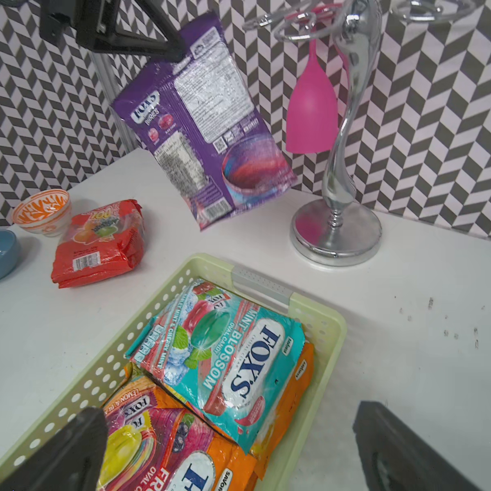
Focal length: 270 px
### Measure the sideways offset of the purple candy bag near column 186, row 104 from the jaws.
Left by 3.2 centimeters.

### Sideways, where's the orange bag near column 101, row 246 compared to the fingertips?
Left by 18.7 centimeters.

### The pale green basket near column 322, row 321 left of the gripper? Answer yes or no.
No.

### quick one: wrist camera frame, up or down for the fingers to point at the purple candy bag near column 186, row 104
Up.

### How far must the jaws travel forward to reach the level of the pale green basket near column 322, row 321?
About 17.0 centimeters.

### Robot, is the teal candy bag near column 219, row 348 under 50 centimeters from your finger tips? Answer yes or no.
Yes.

